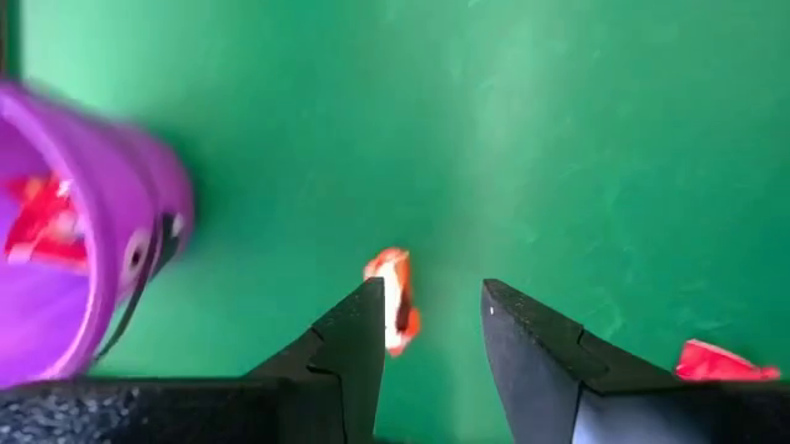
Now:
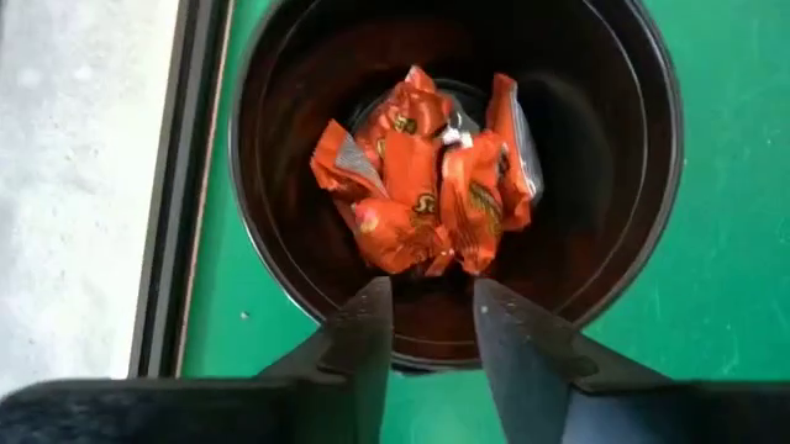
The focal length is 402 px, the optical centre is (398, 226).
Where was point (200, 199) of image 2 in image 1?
out of view
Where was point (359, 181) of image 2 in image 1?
out of view
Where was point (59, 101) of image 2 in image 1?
out of view
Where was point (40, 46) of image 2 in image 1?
out of view
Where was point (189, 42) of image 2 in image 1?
out of view
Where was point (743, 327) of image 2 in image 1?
out of view
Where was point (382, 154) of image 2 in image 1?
out of view
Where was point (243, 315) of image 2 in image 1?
out of view
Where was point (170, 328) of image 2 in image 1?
out of view
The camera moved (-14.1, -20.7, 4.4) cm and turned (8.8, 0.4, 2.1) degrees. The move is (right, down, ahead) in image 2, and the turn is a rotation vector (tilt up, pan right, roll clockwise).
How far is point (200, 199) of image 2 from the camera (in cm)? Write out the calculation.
In image 1: out of view, so can't triangulate
Estimated depth ≈ 24.7 cm
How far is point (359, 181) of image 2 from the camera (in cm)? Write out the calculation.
In image 1: out of view, so can't triangulate
Estimated depth ≈ 19.3 cm
